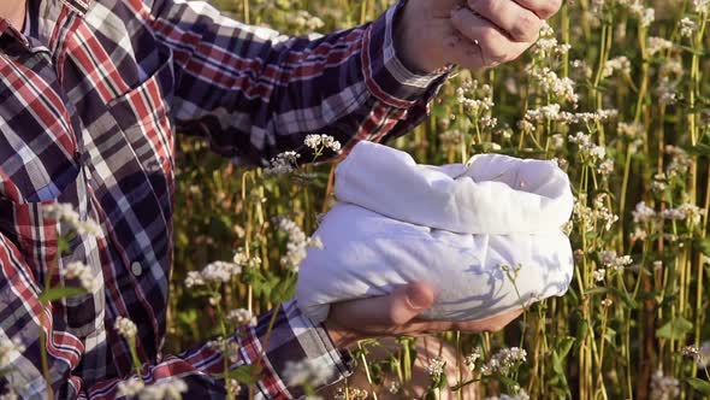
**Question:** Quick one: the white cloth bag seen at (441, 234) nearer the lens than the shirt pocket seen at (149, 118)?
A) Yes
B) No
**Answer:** A

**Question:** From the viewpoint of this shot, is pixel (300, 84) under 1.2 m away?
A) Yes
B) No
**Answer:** B

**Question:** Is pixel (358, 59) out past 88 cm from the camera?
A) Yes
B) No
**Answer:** A

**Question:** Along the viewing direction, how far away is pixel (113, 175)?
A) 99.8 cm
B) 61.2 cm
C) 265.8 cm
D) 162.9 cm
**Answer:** D

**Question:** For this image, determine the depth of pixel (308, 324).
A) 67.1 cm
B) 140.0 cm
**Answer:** B

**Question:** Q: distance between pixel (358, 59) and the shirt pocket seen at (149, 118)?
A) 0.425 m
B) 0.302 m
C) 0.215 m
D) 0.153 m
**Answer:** C

